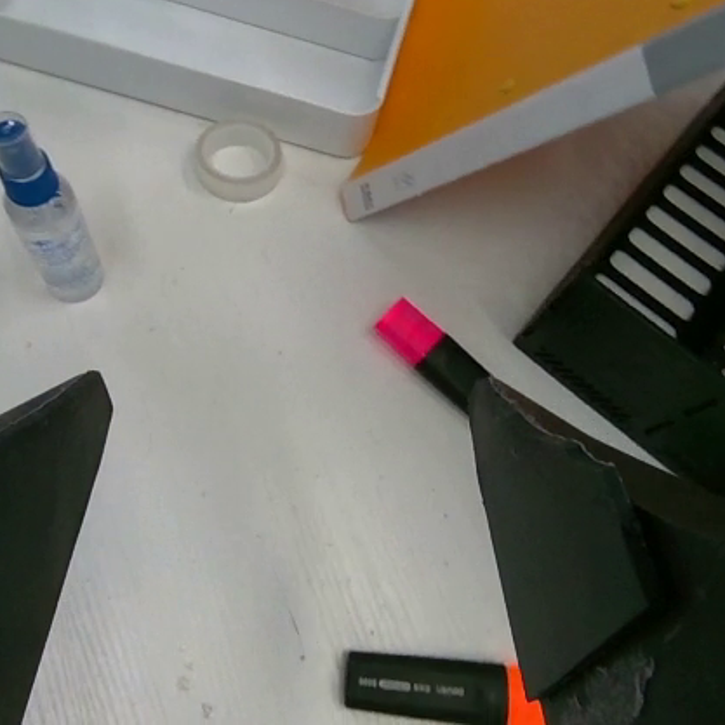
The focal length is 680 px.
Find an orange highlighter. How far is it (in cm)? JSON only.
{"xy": [404, 685], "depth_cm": 30.5}
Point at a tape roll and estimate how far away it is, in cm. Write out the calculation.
Pixel: (225, 134)
Edges: (195, 161), (282, 161)
Span in the image = 282 - 195 = 87 px
True span ~ 5.2 cm
Distance = focal length * true span / span in the image = 680 * 5.2 / 87 = 40.6 cm
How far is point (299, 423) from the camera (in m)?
0.364
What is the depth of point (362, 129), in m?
0.413
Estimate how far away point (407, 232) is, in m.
0.420
